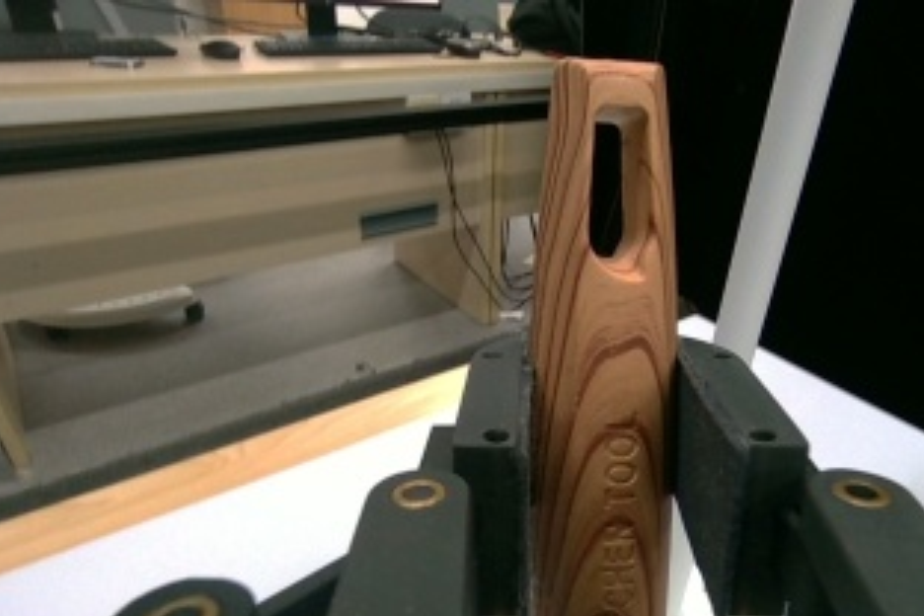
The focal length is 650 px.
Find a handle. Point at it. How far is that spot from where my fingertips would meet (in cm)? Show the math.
Where the fingertips would meet: at (588, 398), depth ~ 11.4 cm
Handle: at (602, 368), depth ~ 9.2 cm
Ahead = object depth - fingertip depth = 9.2 - 11.4 = -2.2 cm
Right of the fingertips ~ 0.0 cm
Down from the fingertips ~ -0.6 cm
Distance = sqrt(ahead**2 + right**2 + down**2) = sqrt((-2.2)**2 + 0.0**2 + (-0.6)**2) = 2.3 cm
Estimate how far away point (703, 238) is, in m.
1.450
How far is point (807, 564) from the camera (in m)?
0.070
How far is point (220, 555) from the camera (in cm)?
41.4
